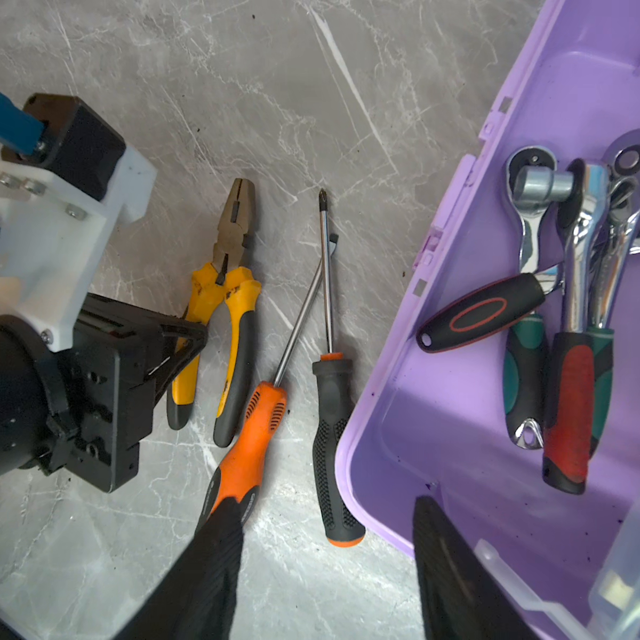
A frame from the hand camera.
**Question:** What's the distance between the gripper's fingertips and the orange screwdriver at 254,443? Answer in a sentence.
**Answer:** The distance from the fingertips to the orange screwdriver at 254,443 is 13.6 cm.

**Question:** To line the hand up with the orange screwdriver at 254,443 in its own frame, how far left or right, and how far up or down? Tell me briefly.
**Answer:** Go 4.2 cm left and 8.0 cm down.

